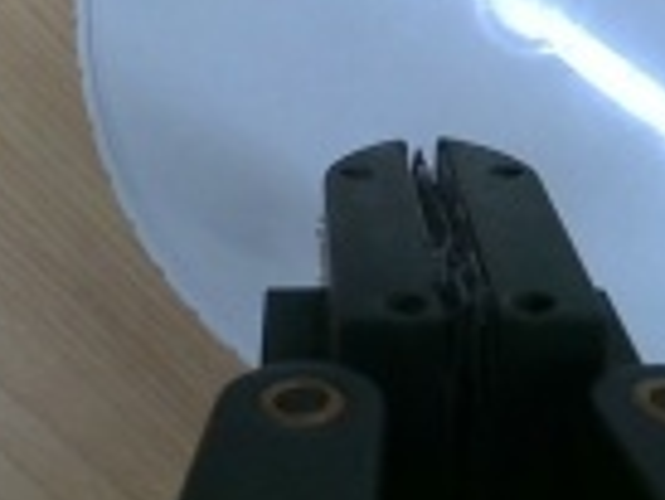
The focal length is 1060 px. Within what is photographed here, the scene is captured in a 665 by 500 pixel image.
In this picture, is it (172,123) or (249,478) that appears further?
(172,123)

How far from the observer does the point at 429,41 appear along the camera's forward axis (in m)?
0.193

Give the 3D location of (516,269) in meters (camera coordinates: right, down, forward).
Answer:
(0.015, 0.001, 0.087)

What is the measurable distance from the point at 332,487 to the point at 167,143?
0.460ft

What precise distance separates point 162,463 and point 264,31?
0.088 metres

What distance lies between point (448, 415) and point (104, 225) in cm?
14.0

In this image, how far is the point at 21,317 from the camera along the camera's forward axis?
0.704 ft

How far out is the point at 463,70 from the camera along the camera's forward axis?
7.60 inches

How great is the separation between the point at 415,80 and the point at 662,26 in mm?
46

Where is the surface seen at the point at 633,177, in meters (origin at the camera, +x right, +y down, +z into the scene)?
(0.055, -0.013, 0.191)

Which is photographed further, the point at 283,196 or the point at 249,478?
the point at 283,196

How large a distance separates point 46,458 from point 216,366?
0.040m

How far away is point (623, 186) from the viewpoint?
0.191m

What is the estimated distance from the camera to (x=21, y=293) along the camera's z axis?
214mm

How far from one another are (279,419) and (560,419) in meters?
0.023

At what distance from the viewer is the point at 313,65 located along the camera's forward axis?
0.195 metres

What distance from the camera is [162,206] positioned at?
198 millimetres

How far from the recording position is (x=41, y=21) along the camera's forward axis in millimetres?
210

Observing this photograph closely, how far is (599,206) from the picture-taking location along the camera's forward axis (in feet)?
0.629

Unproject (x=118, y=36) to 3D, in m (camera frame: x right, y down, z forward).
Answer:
(-0.040, -0.041, 0.197)
